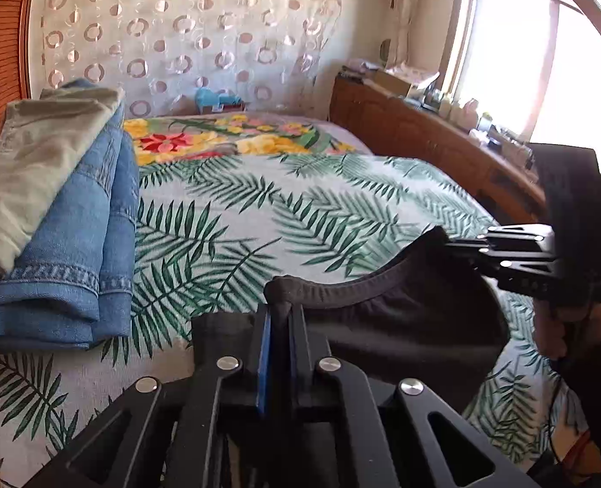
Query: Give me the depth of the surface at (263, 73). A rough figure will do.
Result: Seen from the camera, the surface at (263, 73) lies at a depth of 166 cm.
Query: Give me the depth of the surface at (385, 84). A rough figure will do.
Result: Seen from the camera, the surface at (385, 84) lies at a depth of 157 cm.
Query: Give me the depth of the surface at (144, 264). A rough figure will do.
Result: Seen from the camera, the surface at (144, 264) lies at a depth of 19 cm.
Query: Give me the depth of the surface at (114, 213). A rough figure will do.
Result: Seen from the camera, the surface at (114, 213) lies at a depth of 17 cm.
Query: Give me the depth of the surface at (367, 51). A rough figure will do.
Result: Seen from the camera, the surface at (367, 51) lies at a depth of 180 cm.
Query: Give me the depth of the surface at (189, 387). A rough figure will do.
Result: Seen from the camera, the surface at (189, 387) lies at a depth of 6 cm.
